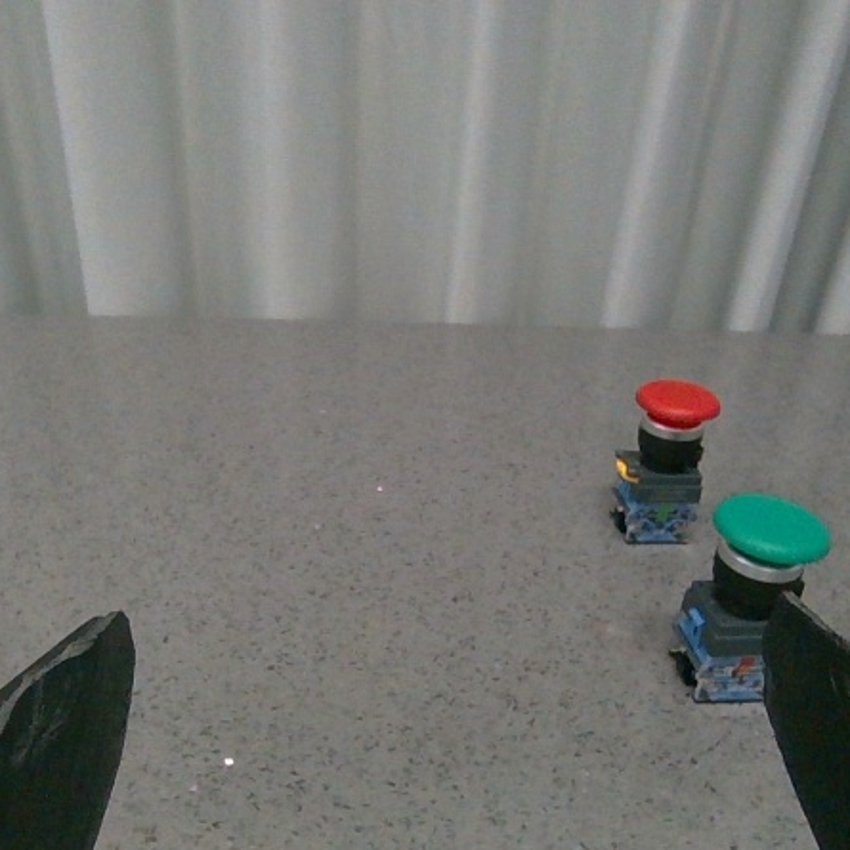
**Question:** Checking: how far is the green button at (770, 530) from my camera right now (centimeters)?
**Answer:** about 26.1 cm

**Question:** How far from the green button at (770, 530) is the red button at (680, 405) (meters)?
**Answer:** about 0.104 m

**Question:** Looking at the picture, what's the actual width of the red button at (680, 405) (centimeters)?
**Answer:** about 3.7 cm

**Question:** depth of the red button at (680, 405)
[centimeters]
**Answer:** about 35.2 cm

